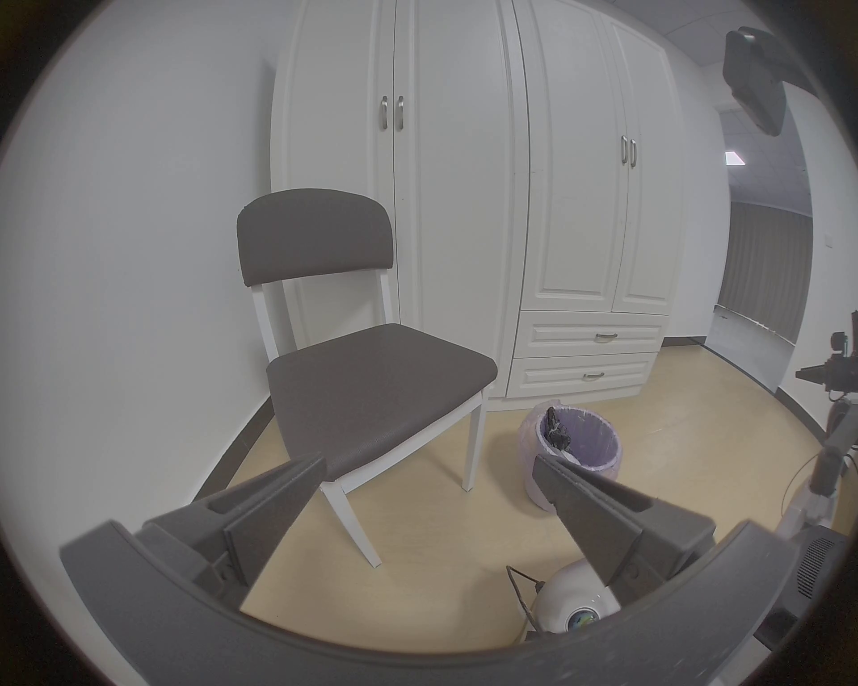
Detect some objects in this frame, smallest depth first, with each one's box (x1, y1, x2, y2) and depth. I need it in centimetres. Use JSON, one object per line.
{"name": "brown chair", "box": [237, 189, 497, 567], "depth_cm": 34.2}
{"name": "purple trash can", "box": [519, 401, 622, 514], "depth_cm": 52.2}
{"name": "black plastic item", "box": [543, 407, 571, 451], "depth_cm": 53.2}

